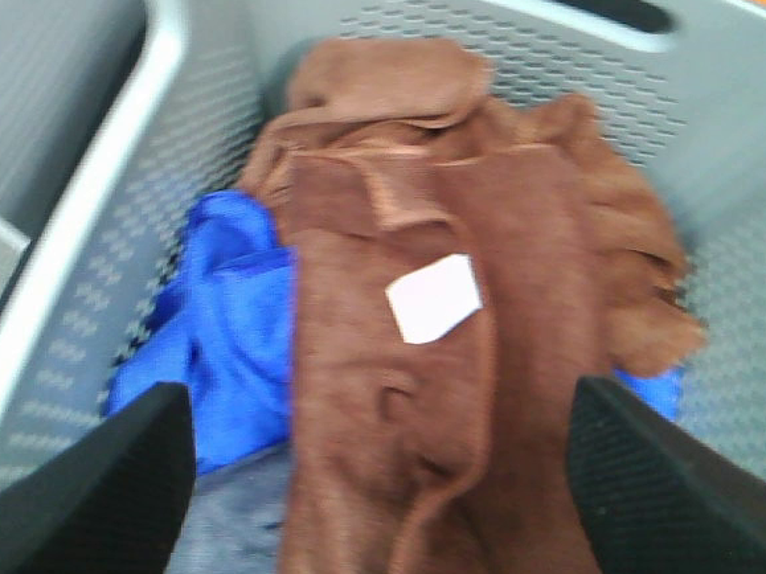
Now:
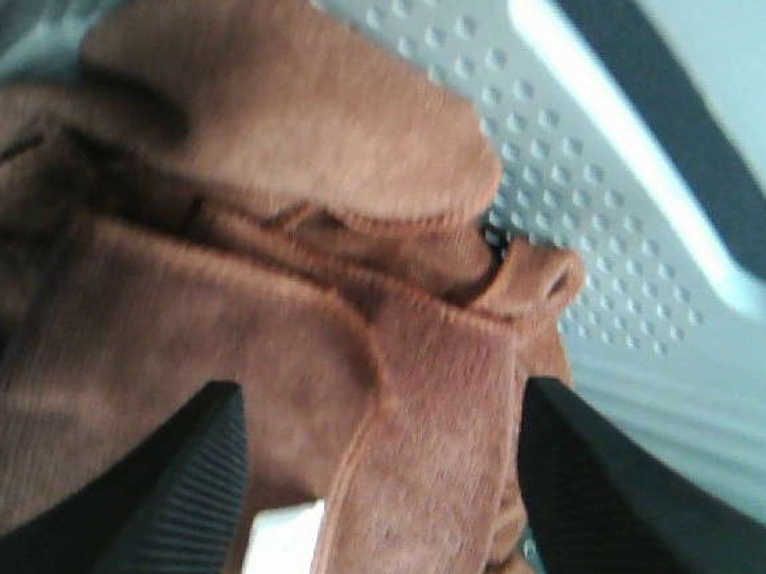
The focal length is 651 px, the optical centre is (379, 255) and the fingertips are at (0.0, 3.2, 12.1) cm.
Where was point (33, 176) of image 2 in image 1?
[295, 159]
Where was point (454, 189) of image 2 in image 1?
[461, 77]
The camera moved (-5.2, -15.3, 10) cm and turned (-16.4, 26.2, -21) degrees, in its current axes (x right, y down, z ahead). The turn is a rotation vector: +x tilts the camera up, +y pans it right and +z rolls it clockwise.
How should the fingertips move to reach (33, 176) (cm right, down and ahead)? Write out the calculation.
Match in image 1: (295, 159)
Lens distortion: small
Corrected for the turn = (295, 159) rotated by (16.4, -26.2, 21) degrees = (22, -180)
Parallax in y = -180 - 176 = -356 px
Pixels from centre = -180 - 255 = -435 px
Depth = (focal length * move down - pixels from centre * move ahead) / parallax = (651 * (-15.3) - (-435) * 10) / (-356) = (-9960.3 - (-4350)) / (-356) = -5610.3 / (-356) = 15.8 cm
Right of the camera = (x - centre x) * depth / focal length = (33 - 379) * 15.8 / 651 = -8.4 cm
Down from the camera = (y - centre y) * depth / focal length = (176 - 255) * 15.8 / 651 = -1.9 cm
Offset = (right, down, depth) - fingertips = (-8.4, -1.9, 15.8) - (0.0, 3.2, 12.1) = (-8.4, -5.1, 3.7) cm
Would the fingertips close on that exact spot? no
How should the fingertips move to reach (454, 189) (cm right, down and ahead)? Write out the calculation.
Match in image 1: (461, 77)
Lens distortion: small
Corrected for the turn = (461, 77) rotated by (16.4, -26.2, 21) degrees = (260, -162)
Parallax in y = -162 - 189 = -351 px
Pixels from centre = -162 - 255 = -417 px
Depth = (focal length * move down - pixels from centre * move ahead) / parallax = (651 * (-15.3) - (-417) * 10) / (-351) = (-9960.3 - (-4170)) / (-351) = -5790.3 / (-351) = 16.5 cm
Right of the camera = (x - centre x) * depth / focal length = (454 - 379) * 16.5 / 651 = 1.9 cm
Down from the camera = (y - centre y) * depth / focal length = (189 - 255) * 16.5 / 651 = -1.7 cm
Offset = (right, down, depth) - fingertips = (1.9, -1.7, 16.5) - (0.0, 3.2, 12.1) = (1.9, -4.9, 4.4) cm
Would the fingertips close on that exact spot? no
